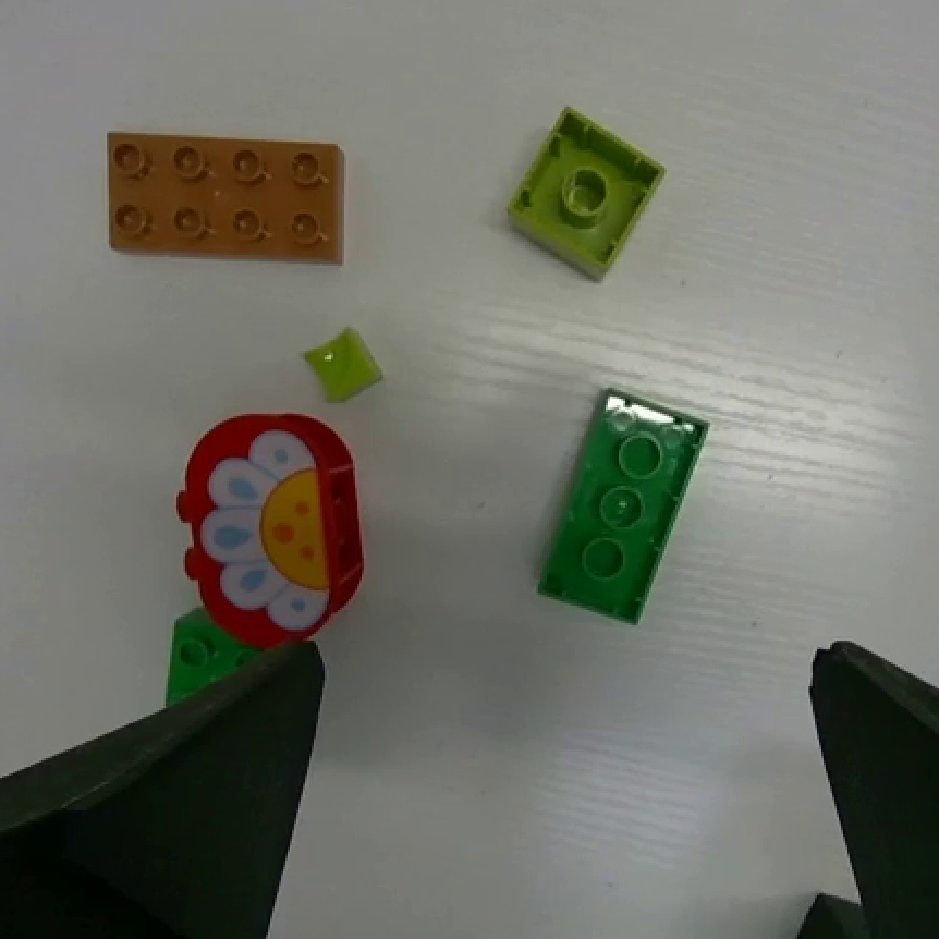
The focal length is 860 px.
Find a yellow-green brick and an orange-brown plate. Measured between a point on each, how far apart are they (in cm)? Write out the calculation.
Yellow-green brick: at (587, 194), depth ~ 23.8 cm
Orange-brown plate: at (227, 194), depth ~ 23.8 cm
Difference in the image plane ~ 10.0 cm
Depth difference = 23.8 - 23.8 = 0.0 cm
Distance = sqrt(difference in the image plane**2 + depth difference**2) = sqrt(10.0**2 + 0.0**2) = 10.0 cm
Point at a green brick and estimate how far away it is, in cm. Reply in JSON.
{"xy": [624, 502], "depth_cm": 25.8}
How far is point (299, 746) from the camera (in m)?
0.136
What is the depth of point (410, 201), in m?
0.247
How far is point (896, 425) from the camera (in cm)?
26.3
